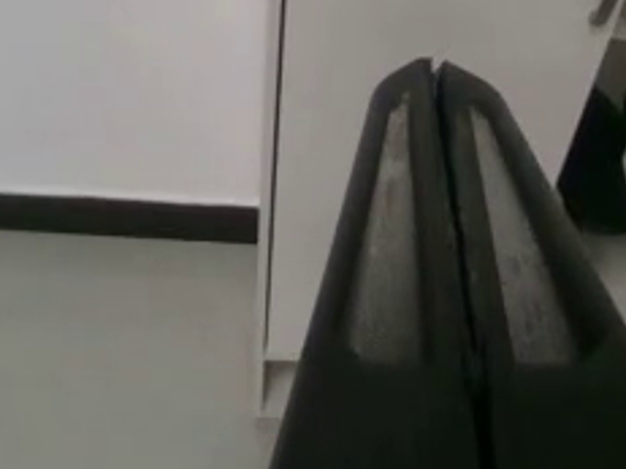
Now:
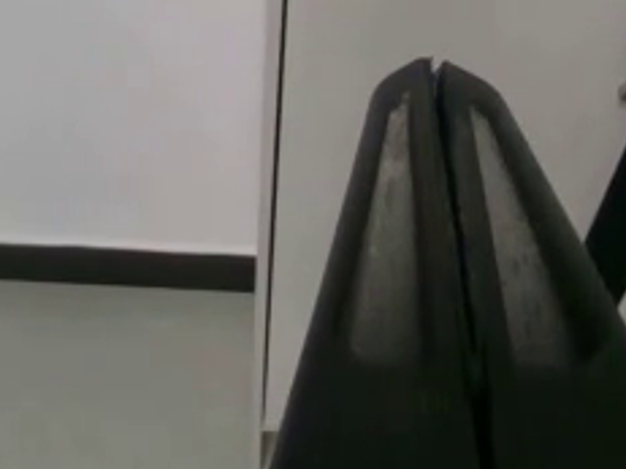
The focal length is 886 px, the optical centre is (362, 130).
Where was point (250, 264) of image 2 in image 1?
[253, 216]
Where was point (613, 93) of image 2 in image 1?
[583, 19]
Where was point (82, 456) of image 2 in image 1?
[95, 392]
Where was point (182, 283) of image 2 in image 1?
[190, 235]
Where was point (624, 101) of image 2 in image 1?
[593, 26]
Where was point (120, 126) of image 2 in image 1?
[133, 78]
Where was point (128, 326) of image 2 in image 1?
[138, 274]
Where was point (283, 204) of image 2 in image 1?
[286, 127]
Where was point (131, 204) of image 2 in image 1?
[142, 156]
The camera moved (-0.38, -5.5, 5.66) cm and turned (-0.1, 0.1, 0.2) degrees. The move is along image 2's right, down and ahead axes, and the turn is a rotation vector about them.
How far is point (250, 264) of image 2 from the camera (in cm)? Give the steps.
Match in image 1: (253, 216)
Lens distortion: small
Without the rotation = (253, 216) rotated by (0.1, -0.1, -0.2) degrees = (252, 215)
Shift in y = 215 - 264 = -49 px
Pixels from centre = 215 - 130 = 85 px
Depth = (focal length · move down - pixels from centre · move ahead) / shift = (886 · (-5.5) - 85 · 5.66) / (-49) = (-4873 - 481.1) / (-49) = -5354.1 / (-49) = 109.3 cm
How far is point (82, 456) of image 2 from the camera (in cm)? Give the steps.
Match in image 1: (95, 392)
Lens distortion: small
Without the rotation = (95, 392) rotated by (0.1, -0.1, -0.2) degrees = (94, 391)
Shift in y = 391 - 456 = -65 px
Pixels from centre = 391 - 130 = 261 px
Depth = (focal length · move down - pixels from centre · move ahead) / shift = (886 · (-5.5) - 261 · 5.66) / (-65) = (-4873 - 1477.26) / (-65) = -6350.26 / (-65) = 97.7 cm
